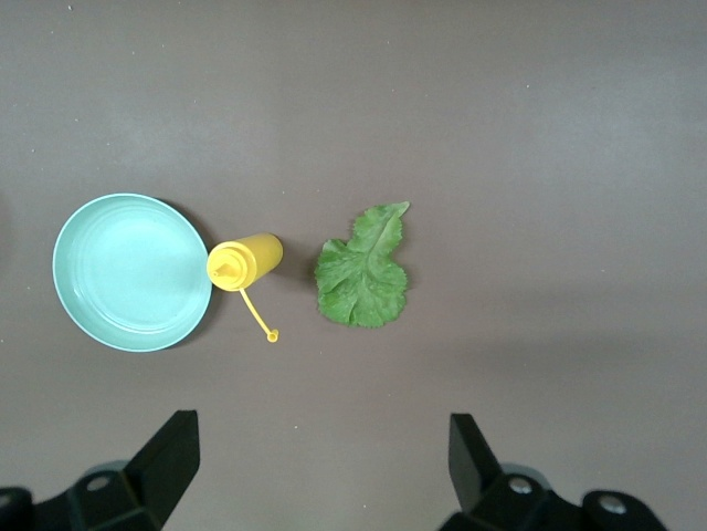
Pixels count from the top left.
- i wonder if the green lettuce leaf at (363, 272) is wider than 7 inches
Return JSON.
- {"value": false}
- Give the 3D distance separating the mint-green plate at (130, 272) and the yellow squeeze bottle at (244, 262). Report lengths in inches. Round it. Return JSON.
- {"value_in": 9}
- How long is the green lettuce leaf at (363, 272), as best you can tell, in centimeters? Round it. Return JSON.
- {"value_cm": 14}
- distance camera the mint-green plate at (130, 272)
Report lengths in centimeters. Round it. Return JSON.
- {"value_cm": 54}
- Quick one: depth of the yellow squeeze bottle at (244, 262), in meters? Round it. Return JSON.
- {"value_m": 0.39}
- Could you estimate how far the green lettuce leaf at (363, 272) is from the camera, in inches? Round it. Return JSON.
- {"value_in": 21}
